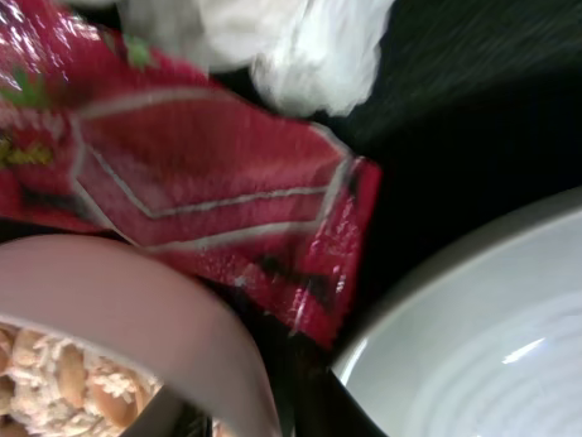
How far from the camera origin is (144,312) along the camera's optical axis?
0.268 feet

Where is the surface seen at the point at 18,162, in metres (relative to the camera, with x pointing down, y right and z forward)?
(-0.013, -0.065, 0.092)

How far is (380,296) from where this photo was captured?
113 mm

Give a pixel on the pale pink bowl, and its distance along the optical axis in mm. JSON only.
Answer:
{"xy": [80, 310], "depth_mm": 75}

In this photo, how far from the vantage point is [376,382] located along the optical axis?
0.125 m

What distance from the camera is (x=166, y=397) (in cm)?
6.7

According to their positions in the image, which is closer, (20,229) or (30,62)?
(30,62)

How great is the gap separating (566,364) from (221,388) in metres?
0.102

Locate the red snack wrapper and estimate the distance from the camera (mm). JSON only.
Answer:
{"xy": [168, 158], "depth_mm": 93}

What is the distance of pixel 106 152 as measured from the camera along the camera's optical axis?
9.2 cm

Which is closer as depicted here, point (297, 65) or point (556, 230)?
point (297, 65)

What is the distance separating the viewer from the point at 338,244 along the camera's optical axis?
0.312 feet

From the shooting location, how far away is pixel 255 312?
0.336 ft

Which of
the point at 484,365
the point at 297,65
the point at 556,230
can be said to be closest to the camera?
the point at 297,65

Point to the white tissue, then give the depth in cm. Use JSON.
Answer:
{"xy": [268, 37], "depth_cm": 7.7}

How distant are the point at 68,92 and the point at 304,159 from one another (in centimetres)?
5.4

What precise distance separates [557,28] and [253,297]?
8.6 cm

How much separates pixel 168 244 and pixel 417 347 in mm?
76

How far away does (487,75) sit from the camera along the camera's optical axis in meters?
0.089

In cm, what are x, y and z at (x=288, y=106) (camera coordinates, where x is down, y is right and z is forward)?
(-2.4, -0.1, 8.8)
